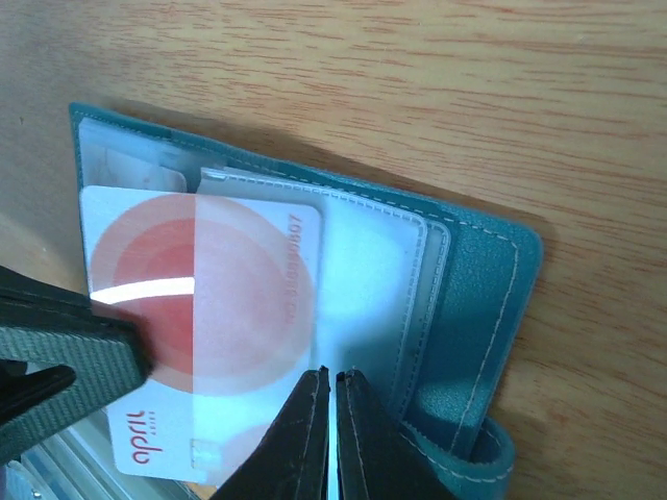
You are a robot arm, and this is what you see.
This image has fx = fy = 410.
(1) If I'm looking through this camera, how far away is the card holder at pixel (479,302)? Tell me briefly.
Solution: From where the picture was taken, the card holder at pixel (479,302) is about 7.7cm away.
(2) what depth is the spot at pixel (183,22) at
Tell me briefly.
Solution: The distance from the camera to the spot at pixel (183,22) is 11.3cm.
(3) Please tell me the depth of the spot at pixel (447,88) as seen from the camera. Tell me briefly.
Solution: The distance between the lens and the spot at pixel (447,88) is 7.6cm.
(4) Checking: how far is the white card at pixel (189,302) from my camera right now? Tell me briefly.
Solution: The white card at pixel (189,302) appears at a camera distance of 9.8cm.
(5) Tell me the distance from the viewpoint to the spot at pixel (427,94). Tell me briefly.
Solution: The spot at pixel (427,94) lies at roughly 7.9cm from the camera.
